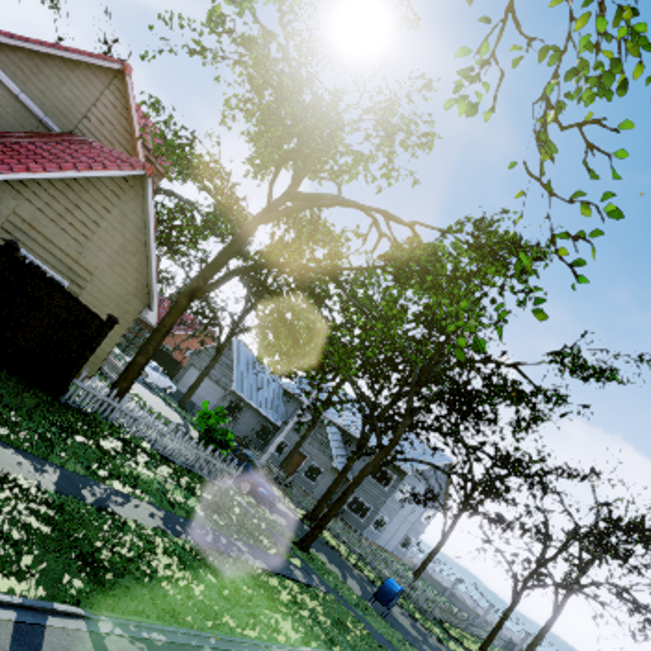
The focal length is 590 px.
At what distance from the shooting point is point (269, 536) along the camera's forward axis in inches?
707

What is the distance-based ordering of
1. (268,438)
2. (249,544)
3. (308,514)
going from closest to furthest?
(249,544) → (308,514) → (268,438)

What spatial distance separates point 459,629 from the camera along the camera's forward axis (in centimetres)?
3293

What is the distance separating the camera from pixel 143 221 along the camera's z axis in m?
18.5

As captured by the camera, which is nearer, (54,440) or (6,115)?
(54,440)

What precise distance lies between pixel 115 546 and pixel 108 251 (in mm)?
11558

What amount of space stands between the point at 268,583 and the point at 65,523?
20.4ft

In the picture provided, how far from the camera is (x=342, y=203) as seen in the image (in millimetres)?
18555

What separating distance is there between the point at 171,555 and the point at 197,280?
9.21m

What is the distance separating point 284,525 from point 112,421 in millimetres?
10135

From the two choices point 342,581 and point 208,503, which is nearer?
point 208,503

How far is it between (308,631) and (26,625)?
751 centimetres

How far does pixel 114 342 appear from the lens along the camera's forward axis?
19.1 m

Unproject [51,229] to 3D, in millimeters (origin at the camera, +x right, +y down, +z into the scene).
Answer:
(-7711, -2590, 16459)

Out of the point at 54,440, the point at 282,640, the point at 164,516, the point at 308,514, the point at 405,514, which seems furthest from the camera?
the point at 405,514

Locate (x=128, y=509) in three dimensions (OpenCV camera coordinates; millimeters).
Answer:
(-3708, 3465, 10436)

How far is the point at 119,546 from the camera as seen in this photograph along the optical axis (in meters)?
8.41

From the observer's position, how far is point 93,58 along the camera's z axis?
2043cm

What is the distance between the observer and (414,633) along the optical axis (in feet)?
71.4

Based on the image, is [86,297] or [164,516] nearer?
[164,516]

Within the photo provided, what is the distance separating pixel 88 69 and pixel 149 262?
7.11 meters

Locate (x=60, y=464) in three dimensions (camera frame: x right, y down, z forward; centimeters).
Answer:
(-479, 252, 1001)

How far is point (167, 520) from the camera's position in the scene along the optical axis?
1160cm
